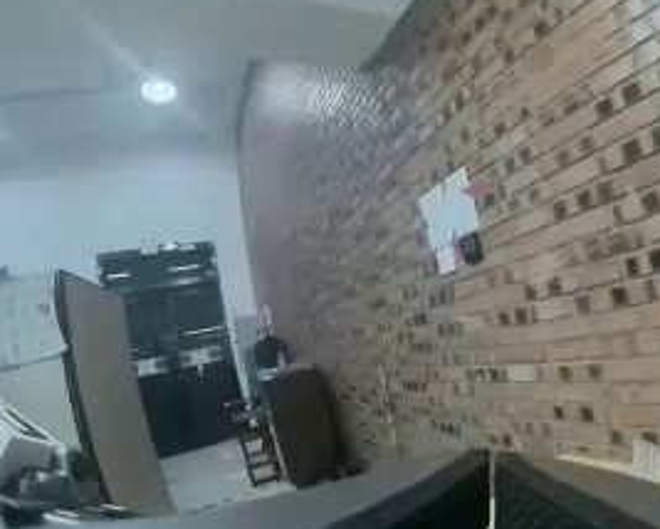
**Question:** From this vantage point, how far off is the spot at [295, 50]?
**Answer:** About 1.69m.

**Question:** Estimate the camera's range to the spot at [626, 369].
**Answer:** About 0.64m.

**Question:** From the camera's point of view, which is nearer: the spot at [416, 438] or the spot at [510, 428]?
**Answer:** The spot at [510, 428].

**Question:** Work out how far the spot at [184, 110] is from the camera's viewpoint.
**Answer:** About 6.13m.

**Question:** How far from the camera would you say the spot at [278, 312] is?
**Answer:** About 4.59m.

